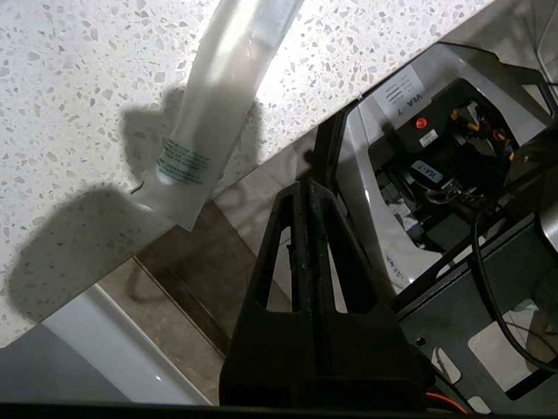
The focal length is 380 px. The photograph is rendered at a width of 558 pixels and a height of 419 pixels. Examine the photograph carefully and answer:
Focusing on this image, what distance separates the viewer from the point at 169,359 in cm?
52.2

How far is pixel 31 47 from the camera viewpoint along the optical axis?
7.04 inches

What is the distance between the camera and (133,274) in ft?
1.66

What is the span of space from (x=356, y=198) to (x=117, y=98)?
0.75 meters

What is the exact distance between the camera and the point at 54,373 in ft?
1.59

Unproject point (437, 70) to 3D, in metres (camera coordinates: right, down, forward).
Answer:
(0.352, -0.310, 0.852)

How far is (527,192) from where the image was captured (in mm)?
284

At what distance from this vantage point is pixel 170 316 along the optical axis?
0.53 metres

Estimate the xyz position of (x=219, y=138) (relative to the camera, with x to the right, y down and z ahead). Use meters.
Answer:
(-0.030, -0.035, 0.191)

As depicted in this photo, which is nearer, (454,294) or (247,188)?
(454,294)

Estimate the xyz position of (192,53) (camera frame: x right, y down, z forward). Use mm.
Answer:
(-43, -77, 188)

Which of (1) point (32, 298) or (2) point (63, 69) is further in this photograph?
(1) point (32, 298)

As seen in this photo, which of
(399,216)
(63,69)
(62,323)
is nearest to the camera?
(63,69)

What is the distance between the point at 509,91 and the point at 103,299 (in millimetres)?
924

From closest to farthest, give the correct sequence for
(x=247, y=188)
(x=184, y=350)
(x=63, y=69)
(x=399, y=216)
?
(x=63, y=69)
(x=184, y=350)
(x=399, y=216)
(x=247, y=188)

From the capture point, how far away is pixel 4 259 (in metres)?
0.20

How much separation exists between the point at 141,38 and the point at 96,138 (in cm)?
5.5

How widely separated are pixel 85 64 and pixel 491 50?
1.12m

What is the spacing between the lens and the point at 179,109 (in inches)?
7.65

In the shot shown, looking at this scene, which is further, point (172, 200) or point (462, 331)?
point (462, 331)

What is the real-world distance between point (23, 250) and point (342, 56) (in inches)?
7.92

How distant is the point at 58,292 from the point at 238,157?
130mm

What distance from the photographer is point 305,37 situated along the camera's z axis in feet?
0.63
